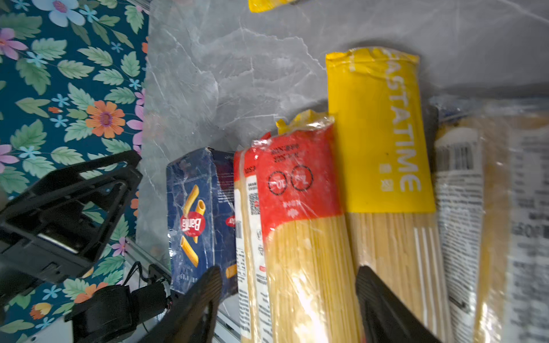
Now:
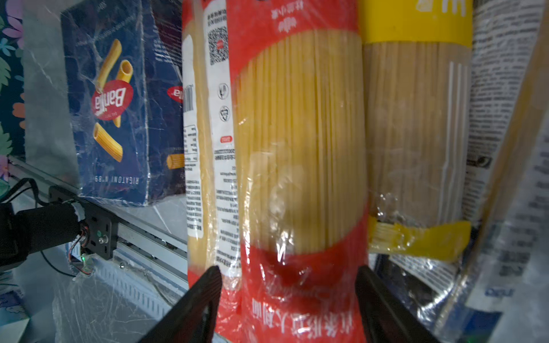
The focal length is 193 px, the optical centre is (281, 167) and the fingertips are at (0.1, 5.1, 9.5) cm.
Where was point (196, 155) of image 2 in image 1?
[245, 272]
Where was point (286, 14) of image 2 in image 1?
[291, 206]
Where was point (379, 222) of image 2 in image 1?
out of view
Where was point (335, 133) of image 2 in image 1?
[330, 289]
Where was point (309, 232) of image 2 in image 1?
out of view
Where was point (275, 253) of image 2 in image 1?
out of view
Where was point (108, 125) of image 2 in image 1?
[189, 240]
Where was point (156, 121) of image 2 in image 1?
[219, 245]
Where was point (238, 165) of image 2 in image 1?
[270, 297]
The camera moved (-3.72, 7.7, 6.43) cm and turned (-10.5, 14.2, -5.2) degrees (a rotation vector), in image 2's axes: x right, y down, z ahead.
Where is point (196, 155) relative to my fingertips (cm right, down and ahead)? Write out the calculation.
Same point in image 1: (245, 272)
Lens distortion: small, but non-square pixels can throw off triangulation
Estimated depth ≈ 15.9 cm
Right of the camera = (x − centre x) × depth / focal length = (196 − 281) × 15.9 / 193 = -7.0 cm
Down from the camera = (y − centre y) × depth / focal length = (155 − 167) × 15.9 / 193 = -1.0 cm
Offset = (right, down, depth) − fingertips = (-7.0, -1.0, 15.9) − (0.1, 5.1, 9.5) = (-7.1, -6.1, 6.4) cm
Would closing now pinch that exact spot? no
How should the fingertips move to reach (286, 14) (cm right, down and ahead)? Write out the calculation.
Same point in image 1: (291, 206)
Lens distortion: small, but non-square pixels can throw off triangulation
Estimated depth ≈ 10.4 cm
Right of the camera ≈ 0.2 cm
Down from the camera ≈ -7.7 cm
Offset = (right, down, depth) − fingertips = (0.2, -7.7, 10.4) − (0.1, 5.1, 9.5) = (0.1, -12.8, 0.9) cm
Would closing now pinch that exact spot? no
